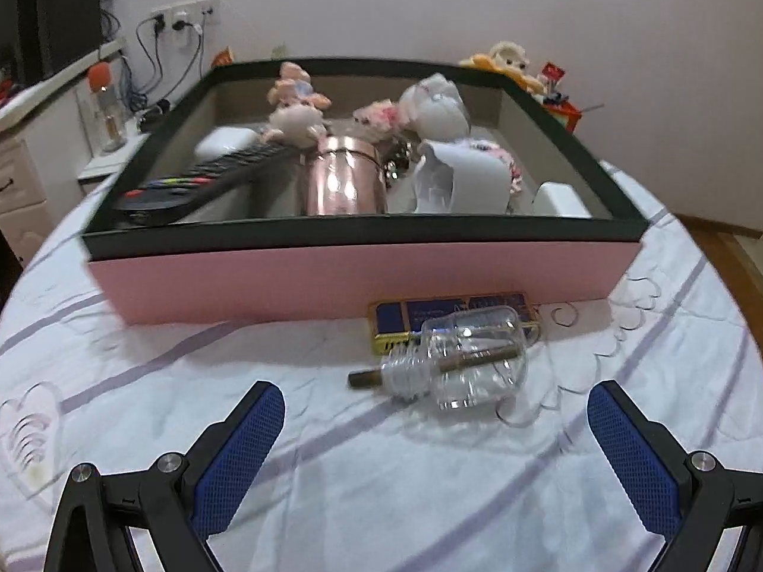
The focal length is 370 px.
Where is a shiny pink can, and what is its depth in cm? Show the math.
Position in the image: (347, 176)
Opposite edges: (308, 175), (380, 175)
Apparent size = 380 - 308 = 72 px
True size ≈ 3.4 cm
Distance = focal length × true size / apparent size = 370 × 3.4 / 72 = 17.5 cm
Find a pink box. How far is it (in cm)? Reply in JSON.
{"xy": [359, 274], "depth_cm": 15.0}
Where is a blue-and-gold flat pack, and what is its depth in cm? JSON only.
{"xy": [394, 318], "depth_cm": 16.1}
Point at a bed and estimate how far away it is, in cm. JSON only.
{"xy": [382, 482], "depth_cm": 12.2}
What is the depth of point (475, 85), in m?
0.318
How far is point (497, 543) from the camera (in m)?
0.110
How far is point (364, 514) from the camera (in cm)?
11.2
